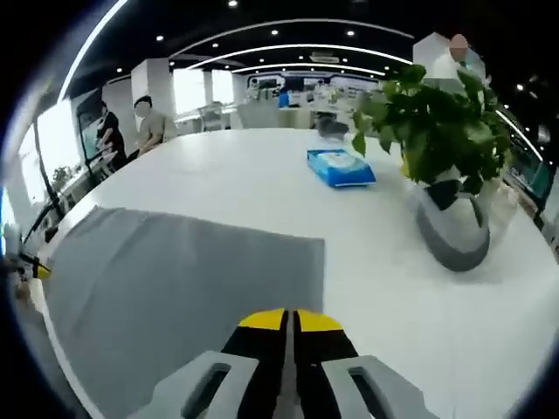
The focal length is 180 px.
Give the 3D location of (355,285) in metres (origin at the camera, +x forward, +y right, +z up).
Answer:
(0.137, 0.057, -0.053)

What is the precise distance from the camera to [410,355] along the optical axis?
12.1 centimetres

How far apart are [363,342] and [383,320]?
28 millimetres

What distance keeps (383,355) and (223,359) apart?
155 millimetres

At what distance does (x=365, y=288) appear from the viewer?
139 mm

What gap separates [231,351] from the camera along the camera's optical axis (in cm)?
6.1

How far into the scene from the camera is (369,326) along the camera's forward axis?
5.02 inches

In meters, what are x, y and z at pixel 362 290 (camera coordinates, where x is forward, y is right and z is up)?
(0.137, 0.064, -0.058)

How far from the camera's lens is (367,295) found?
0.450 feet

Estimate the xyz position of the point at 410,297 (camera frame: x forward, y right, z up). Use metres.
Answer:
(0.150, 0.130, -0.080)

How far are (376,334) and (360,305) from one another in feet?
0.124

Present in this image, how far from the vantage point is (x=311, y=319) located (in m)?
0.089

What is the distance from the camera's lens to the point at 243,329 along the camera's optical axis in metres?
0.077

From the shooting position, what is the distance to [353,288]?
13.6 centimetres

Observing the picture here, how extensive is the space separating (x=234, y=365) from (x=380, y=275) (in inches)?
5.64

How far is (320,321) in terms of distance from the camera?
87 mm

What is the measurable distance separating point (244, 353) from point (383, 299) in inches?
5.27
